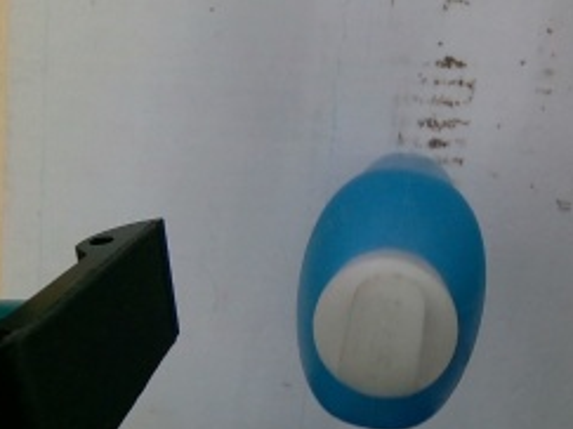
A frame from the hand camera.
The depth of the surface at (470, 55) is 28 centimetres.
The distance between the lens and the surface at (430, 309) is 12 centimetres.
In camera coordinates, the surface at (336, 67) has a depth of 30 centimetres.
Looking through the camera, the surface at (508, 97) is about 28 centimetres away.
